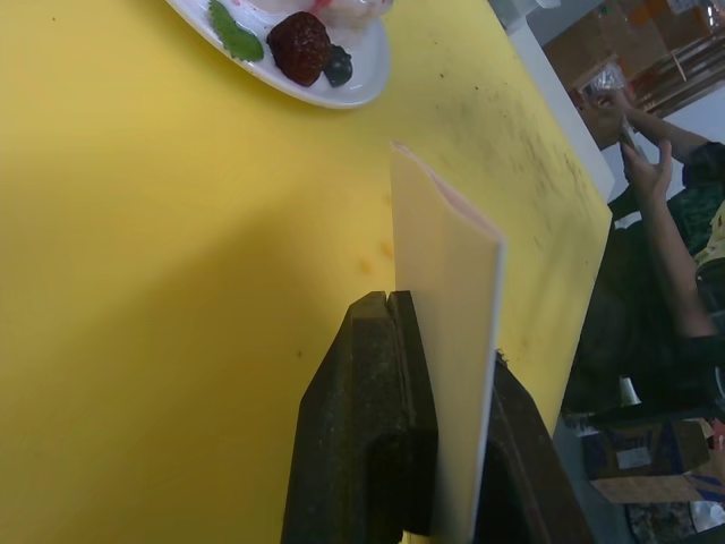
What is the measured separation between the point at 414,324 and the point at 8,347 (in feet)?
0.224

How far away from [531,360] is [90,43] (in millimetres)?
199

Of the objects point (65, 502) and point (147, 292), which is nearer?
point (65, 502)

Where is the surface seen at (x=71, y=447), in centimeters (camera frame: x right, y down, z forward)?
(-5.0, 3.0, 7.5)

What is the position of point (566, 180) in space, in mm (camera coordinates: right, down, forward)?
(166, -76, 363)

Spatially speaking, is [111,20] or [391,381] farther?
[111,20]

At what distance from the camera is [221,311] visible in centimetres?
10.4

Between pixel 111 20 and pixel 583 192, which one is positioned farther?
pixel 583 192

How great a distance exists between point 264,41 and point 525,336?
164mm

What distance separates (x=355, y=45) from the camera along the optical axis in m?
0.165

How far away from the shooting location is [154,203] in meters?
0.102

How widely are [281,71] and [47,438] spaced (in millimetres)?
112

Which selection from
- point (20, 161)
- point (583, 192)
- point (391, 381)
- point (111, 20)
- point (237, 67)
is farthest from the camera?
point (583, 192)

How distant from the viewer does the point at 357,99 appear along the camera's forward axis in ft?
0.530

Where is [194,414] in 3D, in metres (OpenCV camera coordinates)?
(-0.035, 0.029, 0.091)

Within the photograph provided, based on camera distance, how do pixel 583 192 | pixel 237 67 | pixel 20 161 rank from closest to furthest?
pixel 20 161
pixel 237 67
pixel 583 192

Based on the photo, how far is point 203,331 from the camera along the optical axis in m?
0.099

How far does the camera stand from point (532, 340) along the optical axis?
0.702 ft

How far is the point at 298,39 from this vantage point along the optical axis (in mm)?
129

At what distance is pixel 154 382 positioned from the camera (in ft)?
0.289

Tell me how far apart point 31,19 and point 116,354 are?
3.02 inches

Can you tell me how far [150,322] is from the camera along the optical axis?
0.092 meters

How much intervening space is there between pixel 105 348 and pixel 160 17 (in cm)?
9.4
